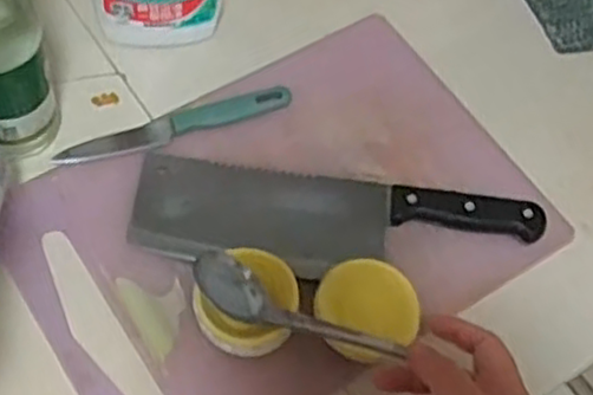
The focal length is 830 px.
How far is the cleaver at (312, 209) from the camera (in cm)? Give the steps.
Edges: (137, 186), (542, 237)
True span parallel to the image plane ≈ 29.4 cm
Apparent span = sqrt((542 - 137)^2 + (237 - 186)^2) = 408 px
Depth = focal length * true span / apparent span = 830 * 29.4 / 408 = 59.8 cm
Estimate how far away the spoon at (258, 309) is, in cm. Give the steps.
Edges: (201, 254), (400, 359)
True span parallel to the image plane ≈ 14.4 cm
Apparent span = sqrt((400 - 201)^2 + (359 - 254)^2) = 225 px
Depth = focal length * true span / apparent span = 830 * 14.4 / 225 = 53.1 cm
